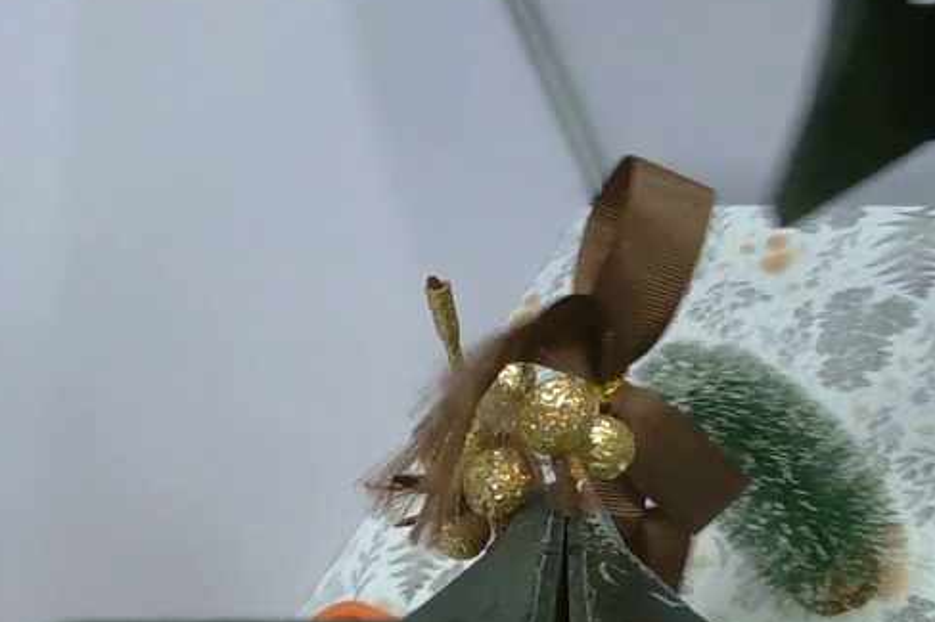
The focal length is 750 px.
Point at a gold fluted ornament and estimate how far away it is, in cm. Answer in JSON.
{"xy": [606, 454], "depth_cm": 13.6}
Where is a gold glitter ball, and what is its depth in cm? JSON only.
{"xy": [556, 416], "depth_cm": 12.8}
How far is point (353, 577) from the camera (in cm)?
87.4
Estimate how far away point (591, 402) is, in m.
0.133
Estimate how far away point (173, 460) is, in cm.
72.5
